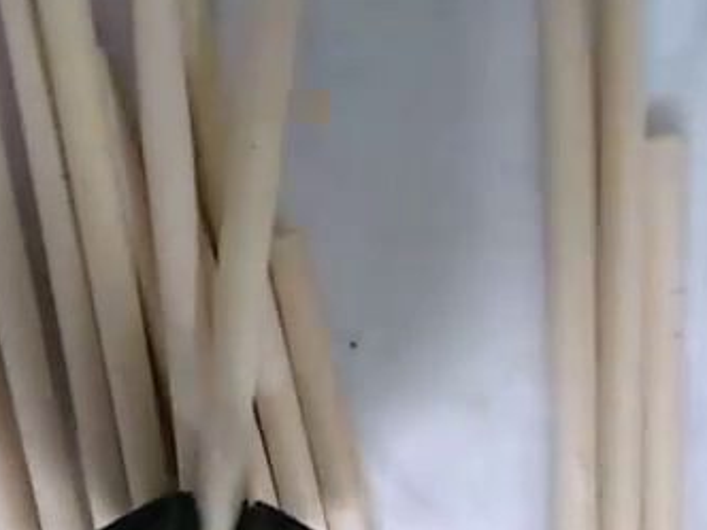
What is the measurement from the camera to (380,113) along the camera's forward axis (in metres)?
0.129

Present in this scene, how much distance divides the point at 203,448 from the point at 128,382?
0.044 feet

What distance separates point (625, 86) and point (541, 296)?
1.17 inches

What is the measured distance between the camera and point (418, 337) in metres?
0.138

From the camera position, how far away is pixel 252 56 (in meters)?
0.123

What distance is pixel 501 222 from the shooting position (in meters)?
0.136

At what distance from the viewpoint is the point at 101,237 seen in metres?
0.120

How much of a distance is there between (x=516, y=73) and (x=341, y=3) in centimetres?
2.5

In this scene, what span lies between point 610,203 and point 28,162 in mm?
78

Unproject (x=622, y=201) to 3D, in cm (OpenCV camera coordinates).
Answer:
(3.6, -0.8, 13.7)

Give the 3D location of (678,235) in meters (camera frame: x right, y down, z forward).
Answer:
(0.045, -0.004, 0.141)

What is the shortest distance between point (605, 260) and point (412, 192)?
0.096ft

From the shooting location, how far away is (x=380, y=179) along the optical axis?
132mm

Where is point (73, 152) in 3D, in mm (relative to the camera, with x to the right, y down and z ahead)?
(-35, -14, 119)

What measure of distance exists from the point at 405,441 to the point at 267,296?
0.033 metres

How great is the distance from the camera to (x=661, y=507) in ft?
0.490

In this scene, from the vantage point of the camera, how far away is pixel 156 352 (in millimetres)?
126

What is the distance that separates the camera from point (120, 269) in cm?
12.1
